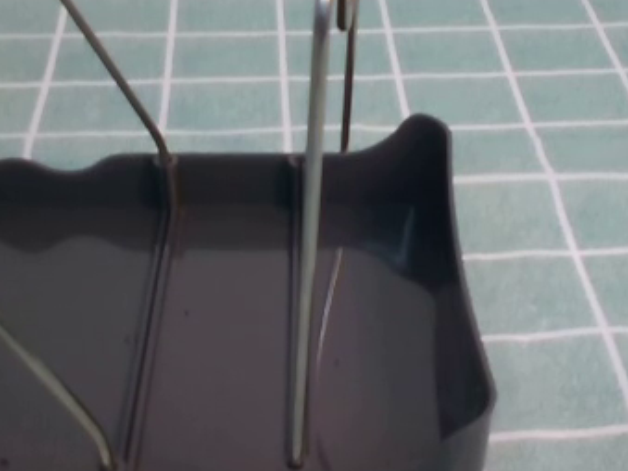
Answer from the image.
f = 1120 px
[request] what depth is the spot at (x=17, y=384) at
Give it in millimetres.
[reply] about 391 millimetres
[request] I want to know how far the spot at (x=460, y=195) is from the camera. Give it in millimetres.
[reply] about 480 millimetres
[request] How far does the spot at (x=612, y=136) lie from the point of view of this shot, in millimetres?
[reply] about 520 millimetres
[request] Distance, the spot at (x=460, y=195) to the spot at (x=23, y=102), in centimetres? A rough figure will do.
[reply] about 20 centimetres
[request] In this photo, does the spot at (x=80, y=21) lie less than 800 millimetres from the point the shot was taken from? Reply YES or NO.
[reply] YES
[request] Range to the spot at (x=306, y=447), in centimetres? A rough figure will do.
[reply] about 37 centimetres
